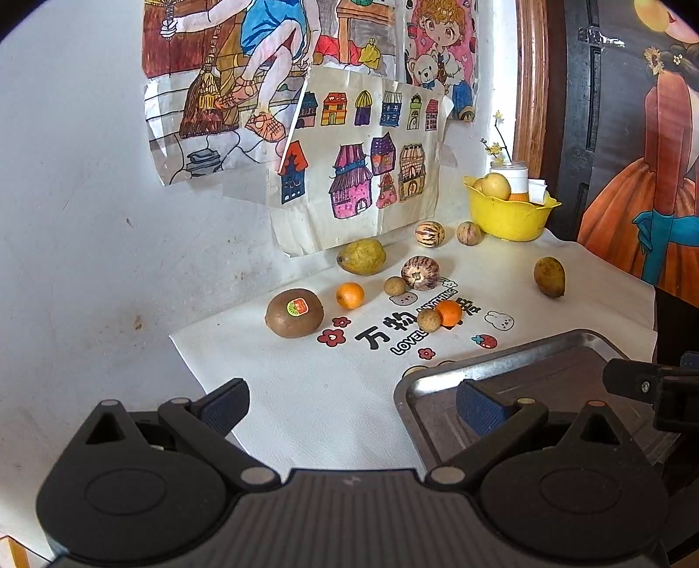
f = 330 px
<question>How much greater is the camera distance to the spot at pixel <299, 366> than to the spot at pixel <596, 448>?</question>
<answer>Looks like 269 mm.</answer>
<question>What's the z-distance of the spot at pixel <348, 74> from the camera?</question>
<answer>Close to 354 mm.</answer>
<question>The spot at pixel <380, 65> closer than 290 mm to the lens? (yes/no)</question>
<answer>No</answer>
